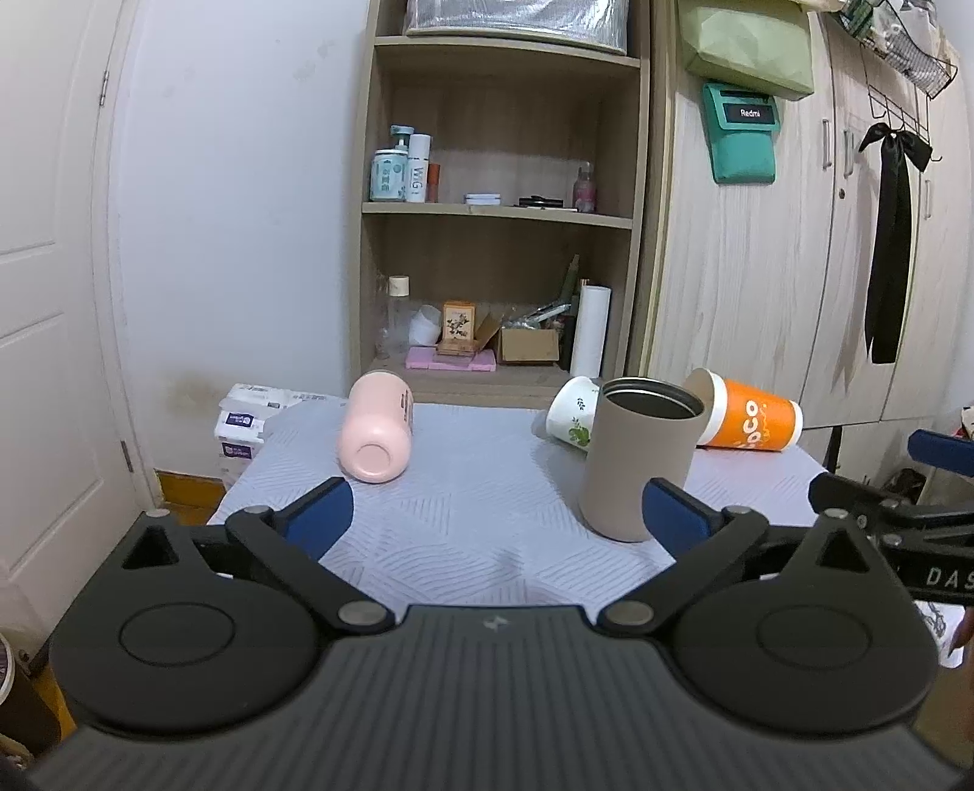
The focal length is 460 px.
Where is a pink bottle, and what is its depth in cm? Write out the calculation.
Pixel: (377, 429)
Edges: (343, 425), (411, 428)
Apparent span = sqrt((411 - 343)**2 + (428 - 425)**2) = 68 px
True span ~ 5.4 cm
Distance from the camera = focal length * true span / apparent span = 460 * 5.4 / 68 = 36.5 cm
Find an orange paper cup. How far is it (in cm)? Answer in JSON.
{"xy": [749, 418], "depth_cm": 40.7}
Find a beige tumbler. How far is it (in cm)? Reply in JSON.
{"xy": [647, 426], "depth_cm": 26.7}
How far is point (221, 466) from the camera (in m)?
0.87
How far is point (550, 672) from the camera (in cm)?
4.8
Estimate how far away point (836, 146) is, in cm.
60.8
